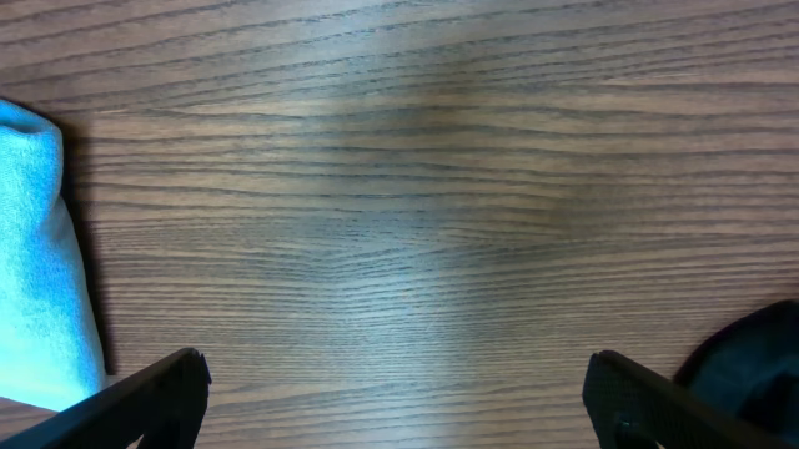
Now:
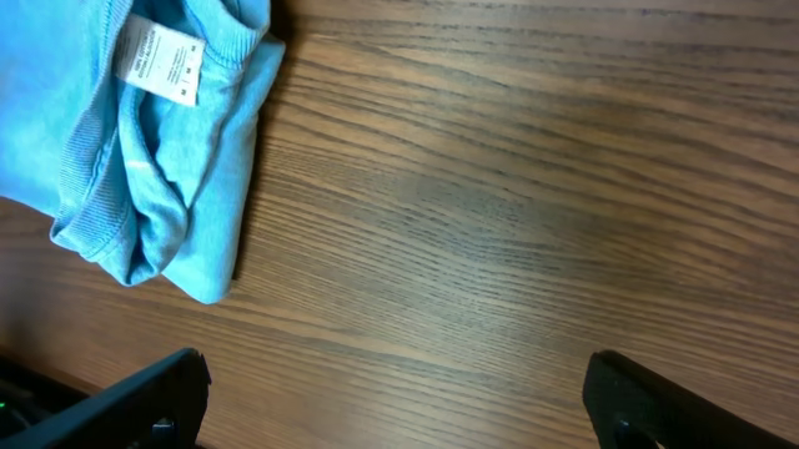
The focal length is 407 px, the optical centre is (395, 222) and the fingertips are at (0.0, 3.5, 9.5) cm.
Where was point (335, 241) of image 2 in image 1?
[200, 304]
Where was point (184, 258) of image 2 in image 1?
[30, 377]
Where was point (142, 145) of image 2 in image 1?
out of view
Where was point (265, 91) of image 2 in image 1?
[56, 182]
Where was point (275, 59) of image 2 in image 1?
[52, 148]
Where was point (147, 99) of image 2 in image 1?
out of view
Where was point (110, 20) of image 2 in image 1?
out of view
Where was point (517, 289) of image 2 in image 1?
[383, 297]
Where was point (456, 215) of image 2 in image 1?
[302, 245]
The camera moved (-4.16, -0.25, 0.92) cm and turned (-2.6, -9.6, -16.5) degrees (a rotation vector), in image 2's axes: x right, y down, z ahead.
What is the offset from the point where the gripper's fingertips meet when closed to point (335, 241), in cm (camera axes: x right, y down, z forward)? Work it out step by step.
Match in image 1: (200, 304)
Lens distortion: small
With the camera's turn undone = (200, 304) rotated by (2.6, 9.6, 16.5) degrees = (267, 235)
Disparity in x = 267 - 335 = -68 px
Pixels from centre = 267 - 395 = -128 px
Depth = (focal length × move right - pixels from centre × move ahead) / disparity = (407 × (-4.16) - (-128) × 0.92) / (-68) = (-1693.12 - (-117.76)) / (-68) = -1575.36 / (-68) = 23.2 cm
Right of the camera = (x - centre x) × depth / focal length = (335 - 395) × 23.2 / 407 = -3.4 cm
Down from the camera = (y - centre y) × depth / focal length = (241 - 222) × 23.2 / 407 = 1.1 cm
Offset = (right, down, depth) - fingertips = (-3.4, 1.1, 23.2) - (0.0, 3.5, 9.5) = (-3.4, -2.4, 13.7) cm
Would the fingertips close on that exact spot? no
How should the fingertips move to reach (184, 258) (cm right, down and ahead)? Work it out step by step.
Match in image 1: (30, 377)
Lens distortion: small
With the camera's turn undone = (30, 377) rotated by (2.6, 9.6, 16.5) degrees = (119, 253)
Disparity in x = 119 - 184 = -65 px
Pixels from centre = 119 - 395 = -276 px
Depth = (focal length × move right - pixels from centre × move ahead) / disparity = (407 × (-4.16) - (-276) × 0.92) / (-65) = (-1693.12 - (-253.92)) / (-65) = -1439.2 / (-65) = 22.1 cm
Right of the camera ≈ -11.6 cm
Down from the camera ≈ 2.0 cm
Offset = (right, down, depth) - fingertips = (-11.6, 2.0, 22.1) - (0.0, 3.5, 9.5) = (-11.6, -1.5, 12.6) cm
Would the fingertips close on that exact spot? no
